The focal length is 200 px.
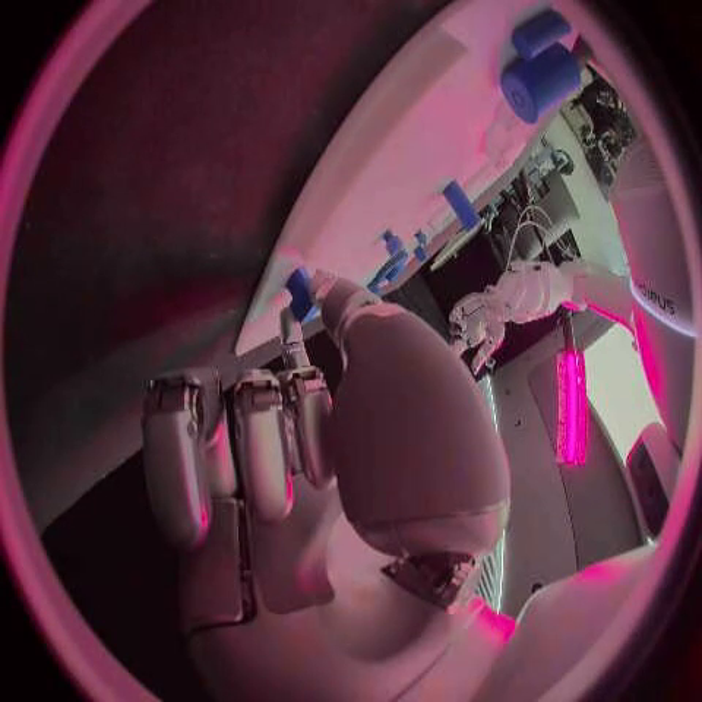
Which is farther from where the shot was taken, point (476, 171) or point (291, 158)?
point (476, 171)

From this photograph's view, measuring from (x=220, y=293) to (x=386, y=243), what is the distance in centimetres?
11.8

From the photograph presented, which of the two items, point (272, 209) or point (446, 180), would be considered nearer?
point (272, 209)

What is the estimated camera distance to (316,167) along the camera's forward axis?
74 mm

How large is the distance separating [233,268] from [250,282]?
2.1cm

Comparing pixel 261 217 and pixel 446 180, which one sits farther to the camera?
pixel 446 180

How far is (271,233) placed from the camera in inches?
3.64

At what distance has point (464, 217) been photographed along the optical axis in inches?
5.30

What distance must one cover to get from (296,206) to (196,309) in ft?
0.232

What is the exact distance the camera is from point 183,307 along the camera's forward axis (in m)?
0.082

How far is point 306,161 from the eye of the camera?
71 mm

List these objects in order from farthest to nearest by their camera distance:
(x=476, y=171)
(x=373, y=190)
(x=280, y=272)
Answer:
(x=476, y=171) > (x=280, y=272) > (x=373, y=190)

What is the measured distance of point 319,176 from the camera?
0.074 m

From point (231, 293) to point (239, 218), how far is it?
46mm

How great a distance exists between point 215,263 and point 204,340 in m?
0.059

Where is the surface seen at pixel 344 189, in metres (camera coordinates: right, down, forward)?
(-0.001, -0.056, 0.074)

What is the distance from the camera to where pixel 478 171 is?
178mm

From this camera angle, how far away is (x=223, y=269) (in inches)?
3.43

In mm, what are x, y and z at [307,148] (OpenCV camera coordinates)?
(-16, -68, 65)

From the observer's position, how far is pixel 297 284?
0.415 ft

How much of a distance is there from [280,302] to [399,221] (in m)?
0.109

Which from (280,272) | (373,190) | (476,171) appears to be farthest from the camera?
(476,171)

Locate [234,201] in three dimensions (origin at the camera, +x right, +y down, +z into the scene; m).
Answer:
(-0.045, -0.048, 0.063)
